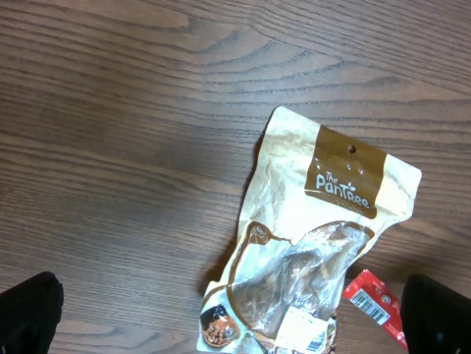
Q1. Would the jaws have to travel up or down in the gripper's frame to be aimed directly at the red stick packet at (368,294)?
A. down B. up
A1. A.

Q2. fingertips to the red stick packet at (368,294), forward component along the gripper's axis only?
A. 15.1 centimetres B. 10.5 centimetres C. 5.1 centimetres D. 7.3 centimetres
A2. A.

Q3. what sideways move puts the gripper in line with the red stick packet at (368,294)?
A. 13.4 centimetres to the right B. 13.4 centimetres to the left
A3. A.

